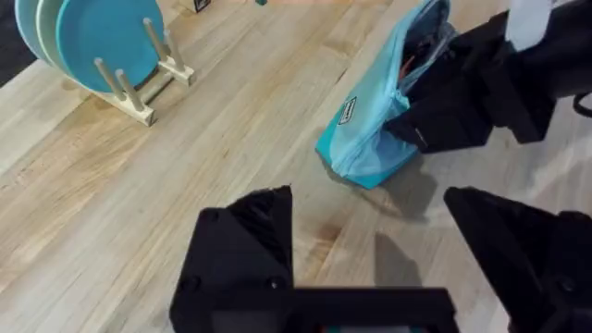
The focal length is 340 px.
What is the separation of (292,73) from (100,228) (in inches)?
10.65

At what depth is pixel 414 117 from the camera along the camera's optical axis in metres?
0.24

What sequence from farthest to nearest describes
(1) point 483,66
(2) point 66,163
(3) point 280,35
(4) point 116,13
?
(3) point 280,35, (2) point 66,163, (4) point 116,13, (1) point 483,66

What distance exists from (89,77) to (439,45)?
375mm

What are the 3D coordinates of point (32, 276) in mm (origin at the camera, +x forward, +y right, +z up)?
(299, -232, -94)

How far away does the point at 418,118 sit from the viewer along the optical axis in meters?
0.24

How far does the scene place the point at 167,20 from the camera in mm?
439

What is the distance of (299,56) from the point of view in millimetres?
428

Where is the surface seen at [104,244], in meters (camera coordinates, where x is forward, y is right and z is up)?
(0.315, -0.177, -0.070)

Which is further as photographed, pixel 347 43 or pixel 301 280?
pixel 347 43

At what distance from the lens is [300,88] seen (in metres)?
0.41

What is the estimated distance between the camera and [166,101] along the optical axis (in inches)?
15.24

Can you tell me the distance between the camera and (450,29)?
0.40 m

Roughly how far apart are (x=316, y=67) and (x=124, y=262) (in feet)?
1.00

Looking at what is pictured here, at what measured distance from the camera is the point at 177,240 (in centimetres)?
32.1

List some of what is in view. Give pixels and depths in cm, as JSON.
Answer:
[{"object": "bag", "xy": [364, 147], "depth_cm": 30.7}]

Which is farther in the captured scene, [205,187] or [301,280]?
[205,187]

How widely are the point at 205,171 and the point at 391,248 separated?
20.4cm
